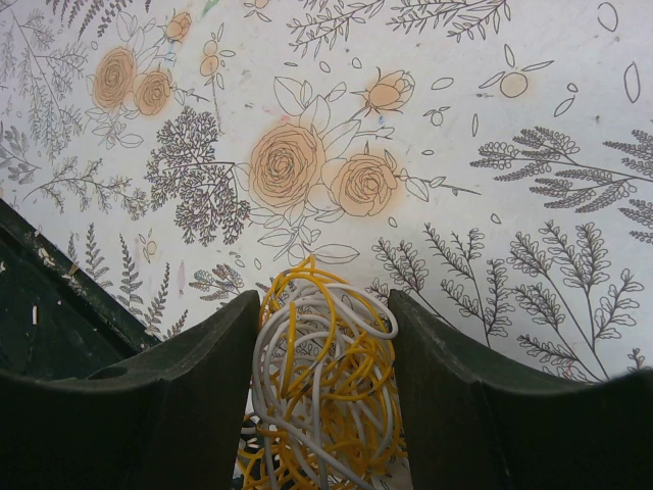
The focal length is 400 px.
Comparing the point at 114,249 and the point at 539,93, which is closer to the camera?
the point at 539,93

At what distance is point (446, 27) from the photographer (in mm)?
155

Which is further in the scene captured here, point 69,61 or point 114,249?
point 69,61

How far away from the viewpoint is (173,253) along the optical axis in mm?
209

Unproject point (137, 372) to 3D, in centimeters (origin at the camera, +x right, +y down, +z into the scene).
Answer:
(-3.6, 2.3, 7.5)

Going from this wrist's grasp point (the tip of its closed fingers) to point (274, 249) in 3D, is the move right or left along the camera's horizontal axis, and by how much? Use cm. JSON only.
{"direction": "left", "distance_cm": 2.2}

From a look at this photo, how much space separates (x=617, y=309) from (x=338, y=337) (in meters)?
0.089

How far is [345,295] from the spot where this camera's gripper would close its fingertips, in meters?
0.012

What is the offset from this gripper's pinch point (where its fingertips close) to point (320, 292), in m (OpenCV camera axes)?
(-0.001, -0.003, 0.004)

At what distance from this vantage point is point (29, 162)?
282mm

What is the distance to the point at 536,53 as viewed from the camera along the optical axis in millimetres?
140

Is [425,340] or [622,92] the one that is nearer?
[425,340]

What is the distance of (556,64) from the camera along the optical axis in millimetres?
137

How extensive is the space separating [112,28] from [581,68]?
0.266 meters

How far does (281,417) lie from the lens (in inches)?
5.15

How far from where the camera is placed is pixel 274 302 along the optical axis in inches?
6.74

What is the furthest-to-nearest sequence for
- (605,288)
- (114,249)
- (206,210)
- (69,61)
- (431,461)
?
1. (69,61)
2. (114,249)
3. (206,210)
4. (605,288)
5. (431,461)

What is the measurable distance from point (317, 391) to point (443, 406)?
5.5 cm

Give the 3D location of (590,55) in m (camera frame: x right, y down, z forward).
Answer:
(0.088, -0.065, 0.132)

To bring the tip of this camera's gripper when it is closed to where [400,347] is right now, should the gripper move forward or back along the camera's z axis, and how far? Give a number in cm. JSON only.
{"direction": "back", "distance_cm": 2.3}

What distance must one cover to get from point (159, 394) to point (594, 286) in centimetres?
12.8

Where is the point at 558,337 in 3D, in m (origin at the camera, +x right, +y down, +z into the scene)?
(0.075, 0.028, 0.128)

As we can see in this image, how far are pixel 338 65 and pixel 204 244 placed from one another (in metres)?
0.105

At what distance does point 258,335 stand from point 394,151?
0.088 m

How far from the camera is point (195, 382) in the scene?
79mm

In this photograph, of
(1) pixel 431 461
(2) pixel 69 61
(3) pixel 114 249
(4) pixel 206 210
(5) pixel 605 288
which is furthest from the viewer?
(2) pixel 69 61

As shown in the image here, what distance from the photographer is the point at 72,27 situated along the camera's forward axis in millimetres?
274
